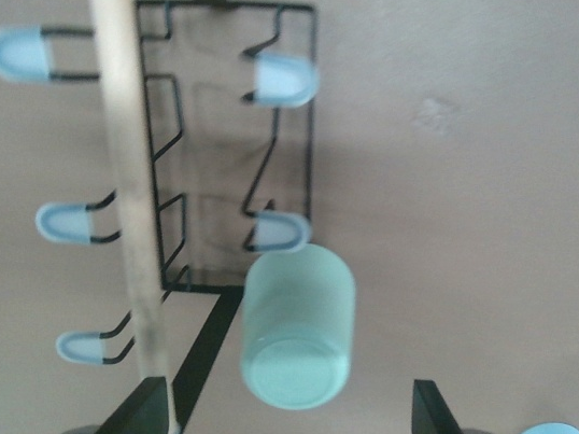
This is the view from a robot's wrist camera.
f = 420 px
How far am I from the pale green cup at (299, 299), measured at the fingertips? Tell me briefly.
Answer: 3.1 inches in a straight line.
